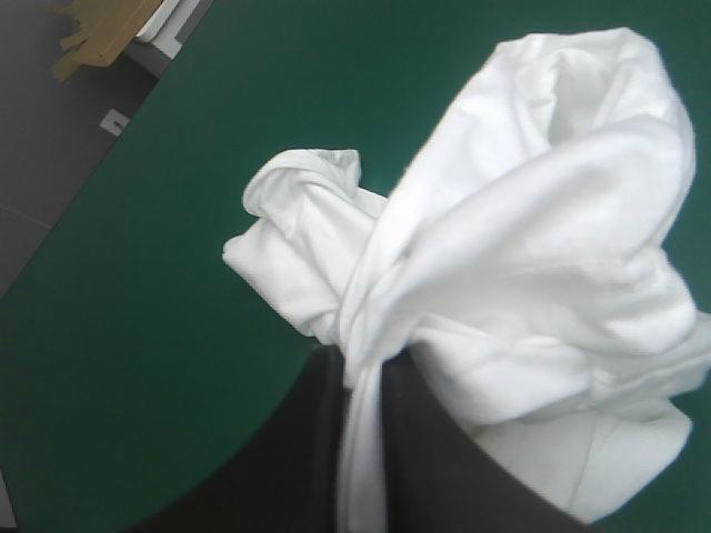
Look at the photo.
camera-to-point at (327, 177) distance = 419 mm.
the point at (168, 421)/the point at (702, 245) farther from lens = The point at (168, 421).
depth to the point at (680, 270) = 306 mm.
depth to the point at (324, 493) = 67 mm.
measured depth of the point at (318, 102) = 550 mm.
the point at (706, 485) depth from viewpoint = 261 mm.
